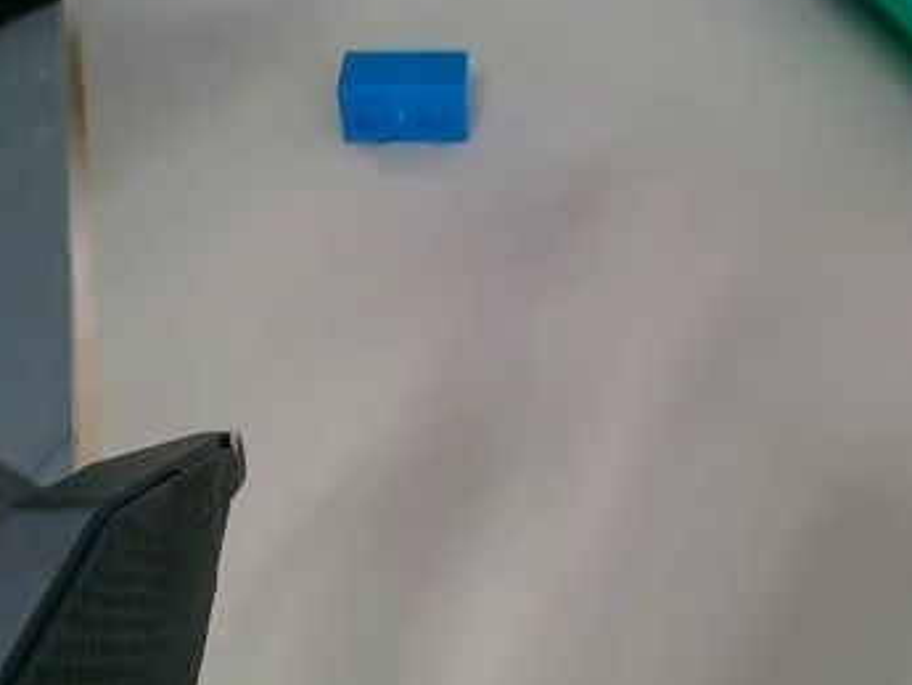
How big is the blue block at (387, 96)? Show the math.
Physical span ≈ 3.1 cm
Opposite edges: (339, 96), (469, 96)
Span in pixels = 469 − 339 = 130 px
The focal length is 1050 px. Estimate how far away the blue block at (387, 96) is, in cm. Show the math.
Distance from the camera = focal length × physical span ÷ span in pixels = 1050 × 3.1 ÷ 130 = 25.0 cm
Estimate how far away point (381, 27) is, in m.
0.306
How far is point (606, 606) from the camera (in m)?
0.169
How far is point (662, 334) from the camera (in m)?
0.216
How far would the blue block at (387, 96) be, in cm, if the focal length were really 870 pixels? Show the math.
Distance from the camera = focal length × physical span ÷ span in pixels = 870 × 3.1 ÷ 130 = 20.7 cm
